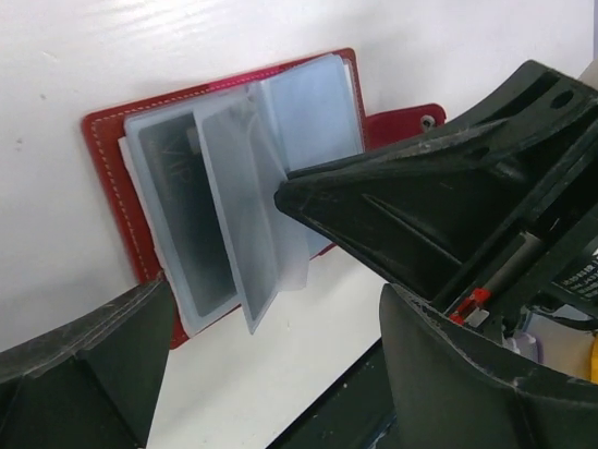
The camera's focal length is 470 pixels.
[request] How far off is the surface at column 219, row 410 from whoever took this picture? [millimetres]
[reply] about 234 mm
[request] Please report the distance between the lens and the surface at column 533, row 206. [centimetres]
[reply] about 17.5 cm
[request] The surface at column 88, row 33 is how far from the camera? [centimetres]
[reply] about 17.1 cm
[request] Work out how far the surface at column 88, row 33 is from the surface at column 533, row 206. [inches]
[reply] about 6.8 in
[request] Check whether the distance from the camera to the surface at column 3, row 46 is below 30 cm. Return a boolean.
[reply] true
